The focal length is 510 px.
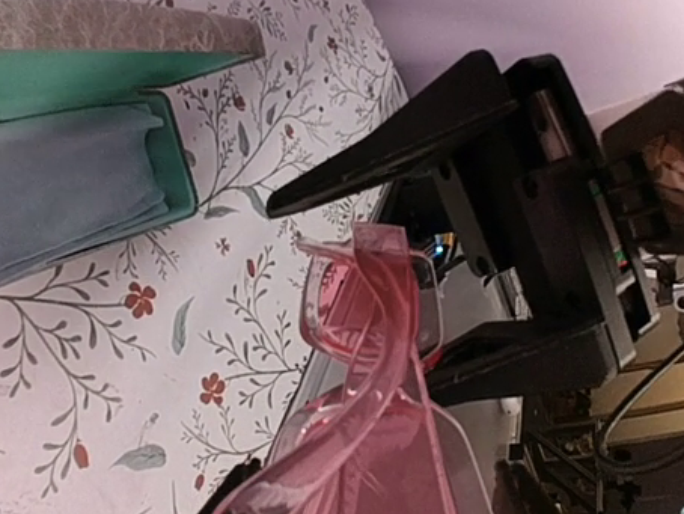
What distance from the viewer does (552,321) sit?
0.15 meters

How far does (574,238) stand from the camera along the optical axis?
14.3cm

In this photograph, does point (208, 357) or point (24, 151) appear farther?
point (208, 357)

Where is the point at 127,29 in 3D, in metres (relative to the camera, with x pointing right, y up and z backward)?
(-0.067, 0.069, -0.139)

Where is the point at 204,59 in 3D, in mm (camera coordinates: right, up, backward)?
(-55, 76, -186)

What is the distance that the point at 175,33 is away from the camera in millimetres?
158

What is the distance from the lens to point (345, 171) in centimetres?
14.1

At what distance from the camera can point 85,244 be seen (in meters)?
0.19

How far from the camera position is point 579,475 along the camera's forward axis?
3119 mm

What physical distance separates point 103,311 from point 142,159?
7.7 cm

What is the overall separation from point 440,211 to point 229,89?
0.26 meters

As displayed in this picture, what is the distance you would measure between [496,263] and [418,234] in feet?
1.08

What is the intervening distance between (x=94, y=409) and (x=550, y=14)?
61.8 cm

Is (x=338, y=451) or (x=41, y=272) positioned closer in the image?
(x=338, y=451)

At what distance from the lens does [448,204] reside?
196 mm

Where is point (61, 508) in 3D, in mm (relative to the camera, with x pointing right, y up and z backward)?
(-113, -101, -168)

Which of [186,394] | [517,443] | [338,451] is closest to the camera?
[338,451]

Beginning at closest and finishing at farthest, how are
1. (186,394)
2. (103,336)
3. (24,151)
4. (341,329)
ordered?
(341,329)
(24,151)
(103,336)
(186,394)

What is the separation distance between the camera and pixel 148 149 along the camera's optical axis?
9.55 inches

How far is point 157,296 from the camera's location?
23.9cm

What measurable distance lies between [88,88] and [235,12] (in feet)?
0.61

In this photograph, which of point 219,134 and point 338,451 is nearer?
point 338,451

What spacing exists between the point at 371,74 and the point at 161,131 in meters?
0.34
